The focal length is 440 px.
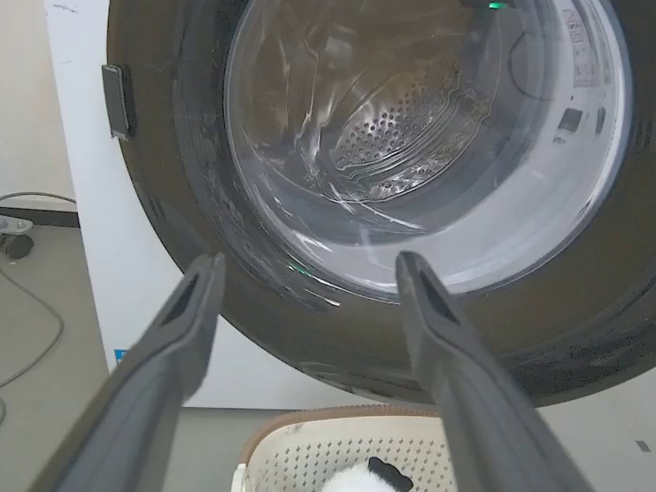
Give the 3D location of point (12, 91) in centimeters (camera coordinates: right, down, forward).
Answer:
(-65.8, -32.2, 86.4)

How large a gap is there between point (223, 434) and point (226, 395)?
6.4 centimetres

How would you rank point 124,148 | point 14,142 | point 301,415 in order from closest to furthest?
point 124,148
point 301,415
point 14,142

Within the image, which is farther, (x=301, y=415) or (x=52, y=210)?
(x=52, y=210)

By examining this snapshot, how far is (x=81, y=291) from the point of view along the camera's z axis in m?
0.845

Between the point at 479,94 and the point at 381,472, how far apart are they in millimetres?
423

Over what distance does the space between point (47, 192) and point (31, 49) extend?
0.319 m

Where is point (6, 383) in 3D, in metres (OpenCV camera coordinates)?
(-0.502, 0.216, 0.652)

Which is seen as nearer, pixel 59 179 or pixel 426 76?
pixel 426 76

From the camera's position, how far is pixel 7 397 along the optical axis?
24.86 inches

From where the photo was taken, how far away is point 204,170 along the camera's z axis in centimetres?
41.0

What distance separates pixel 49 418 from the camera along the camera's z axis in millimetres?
613

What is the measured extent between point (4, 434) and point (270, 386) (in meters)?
0.378

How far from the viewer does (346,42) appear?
0.422 m

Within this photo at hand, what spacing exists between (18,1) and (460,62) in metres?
0.849

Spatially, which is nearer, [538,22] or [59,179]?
[538,22]

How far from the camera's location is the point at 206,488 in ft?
1.828

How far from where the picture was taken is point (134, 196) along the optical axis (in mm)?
439

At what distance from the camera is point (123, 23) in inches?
12.97

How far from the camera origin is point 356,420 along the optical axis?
51.2cm

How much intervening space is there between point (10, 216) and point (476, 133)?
1049 millimetres

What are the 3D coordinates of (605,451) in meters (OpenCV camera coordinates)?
(0.435, 0.325, 0.680)

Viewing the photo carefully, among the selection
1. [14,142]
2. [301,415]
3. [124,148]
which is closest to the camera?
[124,148]
